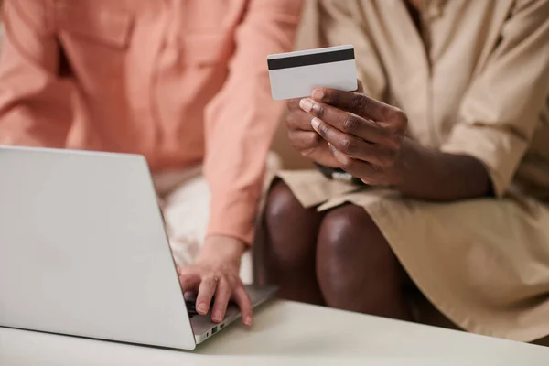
Camera distance of pixel (17, 311)?
1.057 m
Say the depth of the credit card at pixel (312, 71).
0.977 m
So how far away from us is pixel (307, 57) in this picture?
0.970 m
If I'm looking through this camera, how far away is pixel (366, 124)?
1.019 m
